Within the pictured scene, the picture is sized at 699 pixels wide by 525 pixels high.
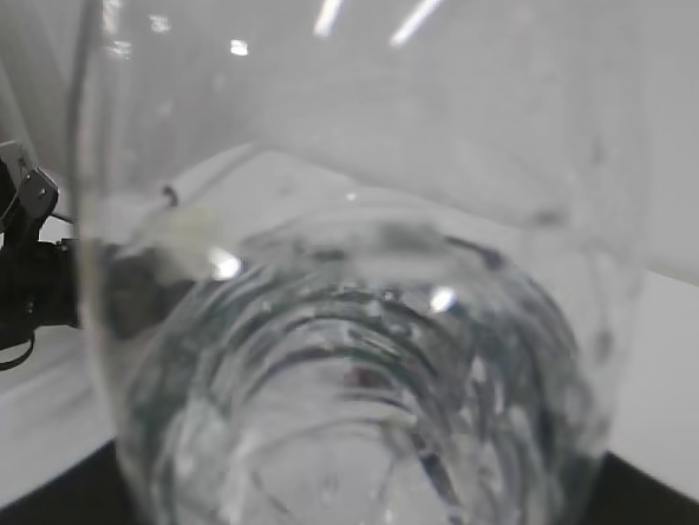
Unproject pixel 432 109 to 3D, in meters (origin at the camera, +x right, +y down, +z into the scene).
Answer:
(0.071, -0.131, 0.494)

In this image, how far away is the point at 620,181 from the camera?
51.0cm

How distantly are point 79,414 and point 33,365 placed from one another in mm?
87

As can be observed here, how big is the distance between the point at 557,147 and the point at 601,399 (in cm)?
21.5

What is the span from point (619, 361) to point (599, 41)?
251mm

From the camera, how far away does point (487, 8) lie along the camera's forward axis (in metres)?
0.472

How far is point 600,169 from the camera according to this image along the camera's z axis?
1.674 feet

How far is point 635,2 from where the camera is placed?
43.3cm

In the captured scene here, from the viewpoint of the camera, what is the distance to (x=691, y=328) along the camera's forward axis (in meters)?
0.461

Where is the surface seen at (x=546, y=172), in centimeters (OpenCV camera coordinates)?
(17.1, -7.9, 50.4)

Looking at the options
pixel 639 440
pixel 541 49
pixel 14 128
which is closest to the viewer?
pixel 639 440

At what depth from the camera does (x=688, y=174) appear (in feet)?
1.548

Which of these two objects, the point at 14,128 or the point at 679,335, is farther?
the point at 14,128

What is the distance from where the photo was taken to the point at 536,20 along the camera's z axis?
1.537ft

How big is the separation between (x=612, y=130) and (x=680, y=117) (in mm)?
52

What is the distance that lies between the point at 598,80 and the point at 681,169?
99 mm

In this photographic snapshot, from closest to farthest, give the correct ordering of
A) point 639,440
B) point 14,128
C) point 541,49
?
point 639,440
point 541,49
point 14,128

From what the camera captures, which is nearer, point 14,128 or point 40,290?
point 40,290

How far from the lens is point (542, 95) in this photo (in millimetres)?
483

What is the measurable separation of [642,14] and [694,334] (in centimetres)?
24.6

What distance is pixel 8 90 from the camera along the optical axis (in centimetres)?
122.7

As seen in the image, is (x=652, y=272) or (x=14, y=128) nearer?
(x=652, y=272)

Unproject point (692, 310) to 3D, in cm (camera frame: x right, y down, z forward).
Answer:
(27.9, 3.9, 47.9)
